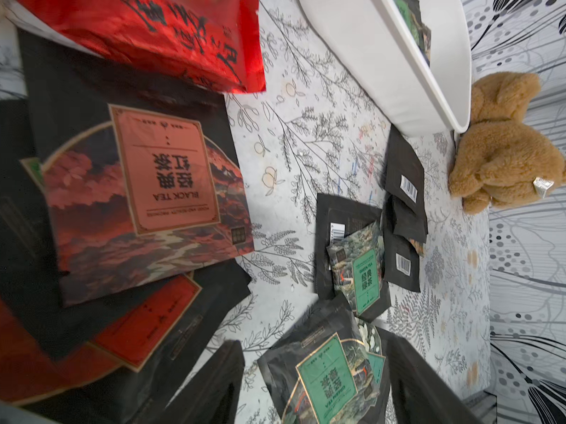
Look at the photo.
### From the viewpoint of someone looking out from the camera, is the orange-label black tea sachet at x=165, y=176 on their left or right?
left

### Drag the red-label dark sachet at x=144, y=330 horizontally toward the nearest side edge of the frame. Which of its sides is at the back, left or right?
right

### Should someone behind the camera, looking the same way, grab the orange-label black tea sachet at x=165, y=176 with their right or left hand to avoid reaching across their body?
left

